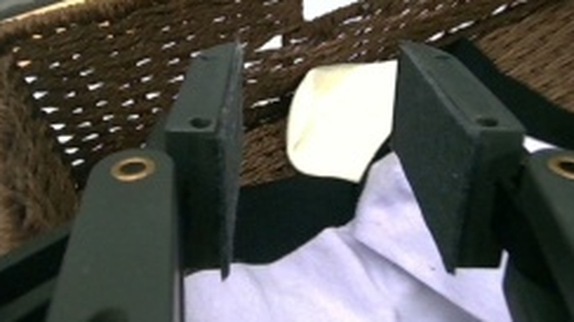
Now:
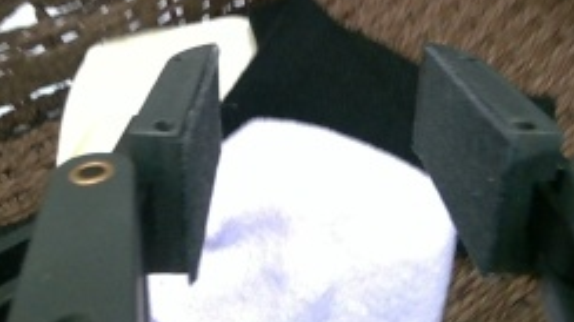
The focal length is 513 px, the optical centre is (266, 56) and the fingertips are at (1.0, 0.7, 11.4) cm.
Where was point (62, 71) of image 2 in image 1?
[283, 86]
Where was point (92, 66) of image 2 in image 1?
[310, 83]
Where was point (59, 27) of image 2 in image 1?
[296, 51]
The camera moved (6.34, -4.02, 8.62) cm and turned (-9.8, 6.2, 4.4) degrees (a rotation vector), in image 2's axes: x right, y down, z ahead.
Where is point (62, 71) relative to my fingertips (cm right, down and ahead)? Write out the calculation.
Match in image 1: (283, 86)
Lens distortion: small
With the camera's turn undone = (283, 86) rotated by (9.8, -6.2, -4.4) degrees = (226, -1)
Disparity in x = 226 - 62 = 164 px
Pixels from centre = 226 - 266 = -40 px
Depth = (focal length * move right - pixels from centre * move ahead) / disparity = (513 * 6.34 - (-40) * 8.62) / 164 = (3252.42 - (-344.8)) / 164 = 3597.22 / 164 = 21.9 cm
Right of the camera = (x - centre x) * depth / focal length = (62 - 266) * 21.9 / 513 = -8.7 cm
Down from the camera = (y - centre y) * depth / focal length = (71 - 56) * 21.9 / 513 = 0.6 cm
Offset = (right, down, depth) - fingertips = (-8.7, 0.6, 21.9) - (1.0, 0.7, 11.4) = (-9.7, -0.1, 10.5) cm
Between the fingers? no
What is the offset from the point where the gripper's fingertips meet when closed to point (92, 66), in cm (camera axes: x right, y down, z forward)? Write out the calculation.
Match in image 1: (310, 83)
Lens distortion: small
With the camera's turn undone = (310, 83) rotated by (9.8, -6.2, -4.4) degrees = (253, -6)
Disparity in x = 253 - 92 = 161 px
Pixels from centre = 253 - 266 = -13 px
Depth = (focal length * move right - pixels from centre * move ahead) / disparity = (513 * 6.34 - (-13) * 8.62) / 161 = (3252.42 - (-112.06)) / 161 = 3364.48 / 161 = 20.9 cm
Right of the camera = (x - centre x) * depth / focal length = (92 - 266) * 20.9 / 513 = -7.1 cm
Down from the camera = (y - centre y) * depth / focal length = (66 - 56) * 20.9 / 513 = 0.4 cm
Offset = (right, down, depth) - fingertips = (-7.1, 0.4, 20.9) - (1.0, 0.7, 11.4) = (-8.1, -0.3, 9.5) cm
Between the fingers? no
